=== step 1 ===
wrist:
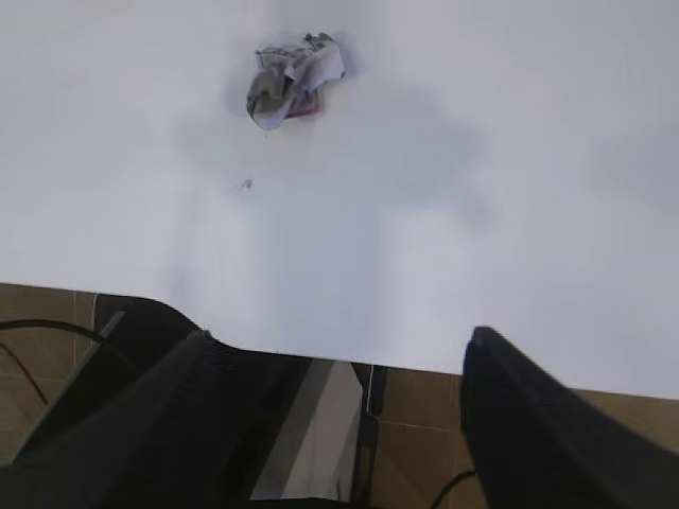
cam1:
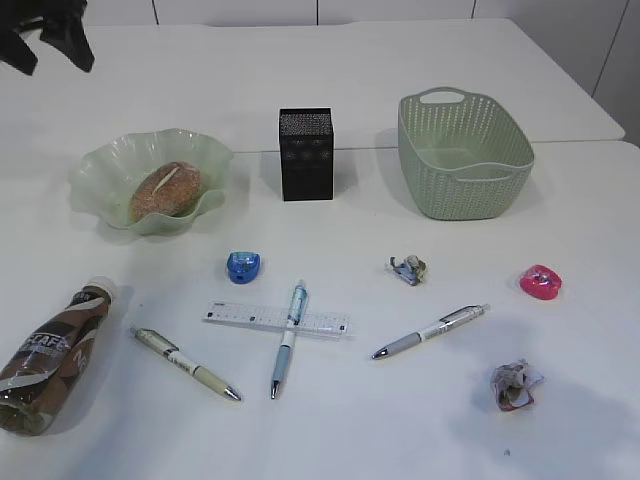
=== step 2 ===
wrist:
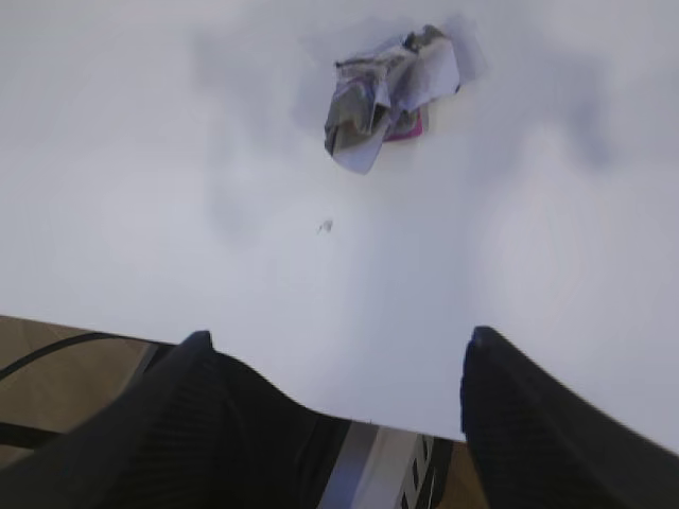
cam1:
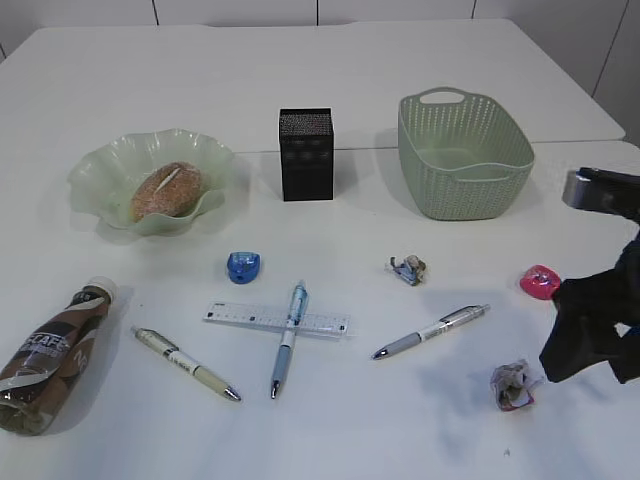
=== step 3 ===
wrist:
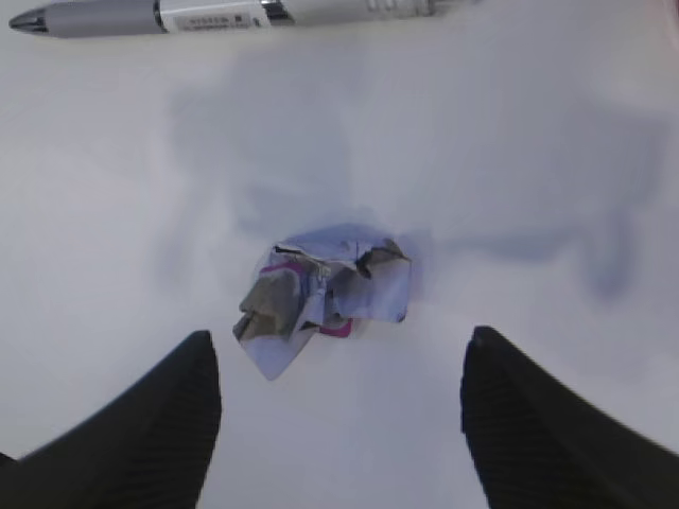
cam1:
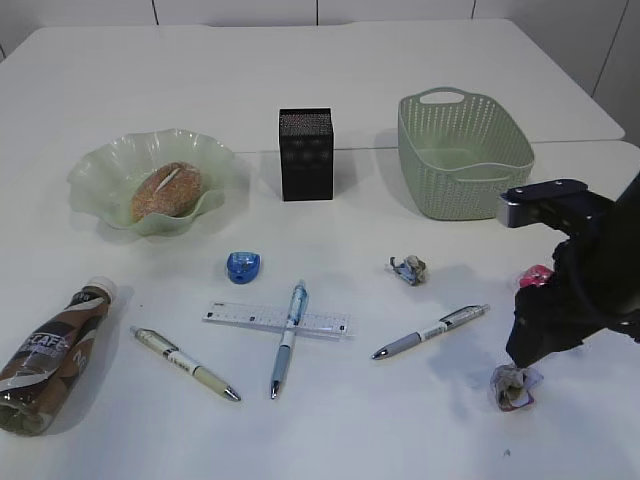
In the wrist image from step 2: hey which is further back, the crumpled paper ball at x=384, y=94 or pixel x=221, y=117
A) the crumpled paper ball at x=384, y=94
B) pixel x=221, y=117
B
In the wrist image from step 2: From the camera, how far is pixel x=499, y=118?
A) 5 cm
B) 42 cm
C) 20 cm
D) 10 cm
C
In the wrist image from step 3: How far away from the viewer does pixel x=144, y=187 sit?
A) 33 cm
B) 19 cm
B
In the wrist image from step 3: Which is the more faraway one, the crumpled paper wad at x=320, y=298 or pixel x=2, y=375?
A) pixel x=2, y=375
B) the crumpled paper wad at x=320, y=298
A
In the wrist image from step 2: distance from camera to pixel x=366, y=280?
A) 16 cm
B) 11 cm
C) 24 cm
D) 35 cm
C
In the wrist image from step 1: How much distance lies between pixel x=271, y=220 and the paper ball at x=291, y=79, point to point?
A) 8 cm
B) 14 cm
A
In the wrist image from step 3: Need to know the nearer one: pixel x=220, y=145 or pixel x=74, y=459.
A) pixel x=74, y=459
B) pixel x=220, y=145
A
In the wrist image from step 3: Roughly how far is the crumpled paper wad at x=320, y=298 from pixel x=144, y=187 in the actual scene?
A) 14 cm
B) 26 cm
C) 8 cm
C
